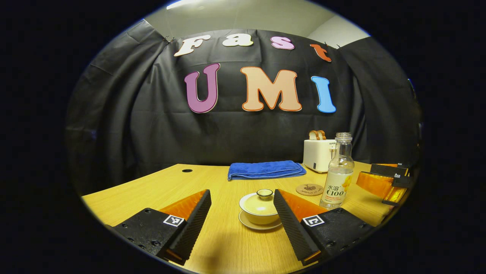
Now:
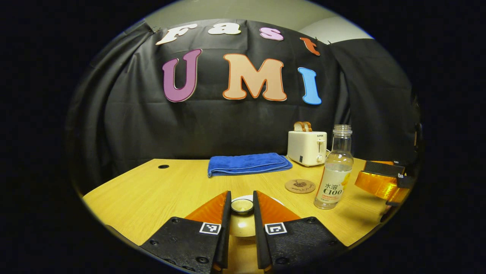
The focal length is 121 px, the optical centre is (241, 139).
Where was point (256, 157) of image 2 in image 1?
[273, 164]
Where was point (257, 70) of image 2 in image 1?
[272, 82]
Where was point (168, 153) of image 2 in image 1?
[192, 159]
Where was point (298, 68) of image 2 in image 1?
[311, 77]
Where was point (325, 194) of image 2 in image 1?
[328, 195]
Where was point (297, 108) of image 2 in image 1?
[313, 117]
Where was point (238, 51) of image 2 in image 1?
[253, 64]
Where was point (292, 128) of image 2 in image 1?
[307, 137]
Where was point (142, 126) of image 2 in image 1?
[167, 134]
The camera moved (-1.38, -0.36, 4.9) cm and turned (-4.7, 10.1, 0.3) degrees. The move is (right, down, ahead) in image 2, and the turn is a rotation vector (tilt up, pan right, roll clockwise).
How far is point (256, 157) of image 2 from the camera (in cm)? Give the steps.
In image 1: (273, 164)
Lens distortion: small
With the camera's turn undone = (273, 164) rotated by (4.7, -10.1, -0.3) degrees = (251, 153)
Disparity in x = 251 - 256 = -5 px, too small to triangulate
Estimated depth ≈ 56.2 cm
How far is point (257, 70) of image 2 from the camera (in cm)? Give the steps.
In image 1: (272, 82)
Lens distortion: too large to triangulate
Estimated depth ≈ 54.1 cm
